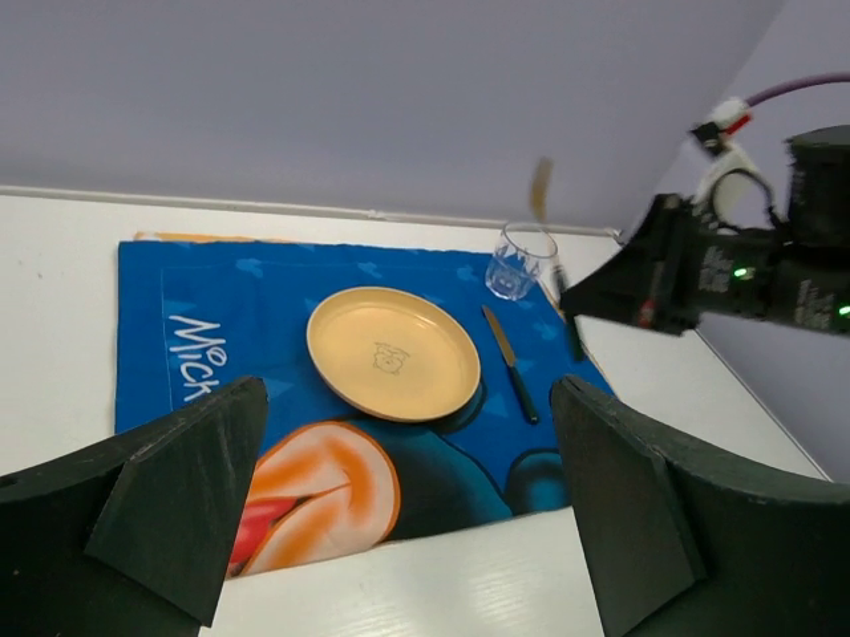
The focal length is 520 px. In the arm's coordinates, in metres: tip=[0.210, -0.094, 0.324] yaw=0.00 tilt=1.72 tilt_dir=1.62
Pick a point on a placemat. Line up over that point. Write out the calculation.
Placemat: pixel (347, 483)
Where the gripper would land: below the picture
Offset right in the picture ≈ 0.030 m
Offset up in the picture ≈ 0.151 m
Picture right, in the arm's axes = (cos(yaw), sin(yaw)) = (cos(0.00), sin(0.00)) = (1.000, 0.000)
Picture up, in the arm's axes = (-sin(yaw), cos(yaw)) = (0.000, 1.000)
Move = offset right × picture right + offset up × picture up = 0.030 × (1.000, 0.000) + 0.151 × (0.000, 1.000) = (0.030, 0.151) m
Target = tip + move = (0.210, -0.094) + (0.030, 0.151) = (0.240, 0.057) m
Length of the move = √(0.030² + 0.151²) = 0.154 m
Lined up to begin with (within 0.02 m)? 0.154 ≥ 0.02, so no
